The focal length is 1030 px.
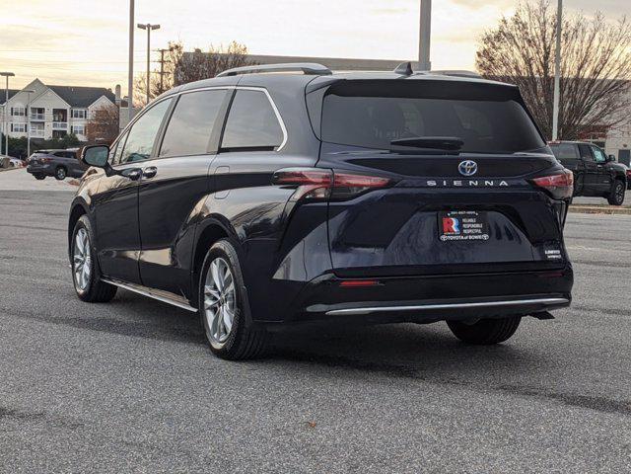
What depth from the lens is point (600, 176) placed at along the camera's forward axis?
29219 millimetres

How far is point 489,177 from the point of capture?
606 cm

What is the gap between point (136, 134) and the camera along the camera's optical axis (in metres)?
8.42

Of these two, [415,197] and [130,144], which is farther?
[130,144]

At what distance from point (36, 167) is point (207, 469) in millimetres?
47702

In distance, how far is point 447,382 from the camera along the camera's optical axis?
5941 millimetres

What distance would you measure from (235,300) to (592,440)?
8.06 feet

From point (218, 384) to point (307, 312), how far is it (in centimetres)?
65

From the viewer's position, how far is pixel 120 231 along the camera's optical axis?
323 inches

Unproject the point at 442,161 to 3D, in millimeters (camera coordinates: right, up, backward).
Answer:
(734, 437, -5980)

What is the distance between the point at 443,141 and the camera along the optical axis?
6.07 m

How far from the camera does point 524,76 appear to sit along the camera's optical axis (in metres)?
49.6

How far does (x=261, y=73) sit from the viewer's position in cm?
700

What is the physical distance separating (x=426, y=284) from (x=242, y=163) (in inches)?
56.1

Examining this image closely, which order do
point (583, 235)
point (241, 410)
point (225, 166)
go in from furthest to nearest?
point (583, 235) → point (225, 166) → point (241, 410)

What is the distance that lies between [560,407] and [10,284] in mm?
6367

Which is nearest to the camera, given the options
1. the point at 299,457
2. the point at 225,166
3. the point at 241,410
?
the point at 299,457

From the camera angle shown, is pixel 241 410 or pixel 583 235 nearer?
pixel 241 410

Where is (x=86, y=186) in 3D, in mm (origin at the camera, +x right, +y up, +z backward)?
(-2024, 448, -9117)

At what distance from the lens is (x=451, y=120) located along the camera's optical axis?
20.6ft

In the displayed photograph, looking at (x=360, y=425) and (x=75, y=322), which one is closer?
(x=360, y=425)

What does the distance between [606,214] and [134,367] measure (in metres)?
21.9

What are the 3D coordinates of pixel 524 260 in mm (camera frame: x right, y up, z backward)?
(1245, -138, -6164)
